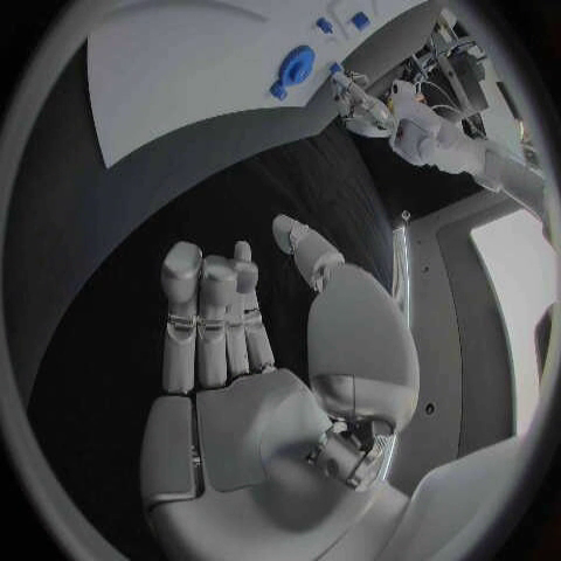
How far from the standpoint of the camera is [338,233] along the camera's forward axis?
1160 mm

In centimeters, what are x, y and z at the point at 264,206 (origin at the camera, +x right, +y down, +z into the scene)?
(-5.9, -29.8, 76.4)

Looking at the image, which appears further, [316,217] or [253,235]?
[316,217]

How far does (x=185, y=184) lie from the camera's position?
234 mm

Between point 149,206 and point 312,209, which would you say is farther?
point 312,209

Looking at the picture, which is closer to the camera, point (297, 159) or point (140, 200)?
point (140, 200)

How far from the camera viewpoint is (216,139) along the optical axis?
20.3 cm

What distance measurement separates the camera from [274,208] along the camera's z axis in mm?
800

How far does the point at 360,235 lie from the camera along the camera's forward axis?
4.777 feet

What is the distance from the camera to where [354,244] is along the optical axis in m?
1.313

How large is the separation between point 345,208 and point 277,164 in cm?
79.4

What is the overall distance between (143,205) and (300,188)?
3.194ft

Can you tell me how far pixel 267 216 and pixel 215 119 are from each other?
1.979 ft

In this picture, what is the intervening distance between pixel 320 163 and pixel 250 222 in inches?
40.18

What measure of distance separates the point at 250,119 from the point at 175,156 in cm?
14.3

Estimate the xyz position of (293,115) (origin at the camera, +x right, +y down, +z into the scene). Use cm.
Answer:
(4.5, -33.5, 31.6)

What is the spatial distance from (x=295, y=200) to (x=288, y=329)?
2.018 ft

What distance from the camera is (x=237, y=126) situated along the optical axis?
0.213 meters

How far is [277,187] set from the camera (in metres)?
0.853

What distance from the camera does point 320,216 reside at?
1055 mm

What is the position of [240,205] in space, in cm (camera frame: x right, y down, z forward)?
(-16.5, -27.3, 67.9)

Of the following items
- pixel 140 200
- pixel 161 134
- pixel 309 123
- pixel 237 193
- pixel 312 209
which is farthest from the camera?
pixel 312 209

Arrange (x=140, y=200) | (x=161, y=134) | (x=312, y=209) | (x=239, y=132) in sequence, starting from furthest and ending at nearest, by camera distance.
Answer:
(x=312, y=209)
(x=239, y=132)
(x=140, y=200)
(x=161, y=134)
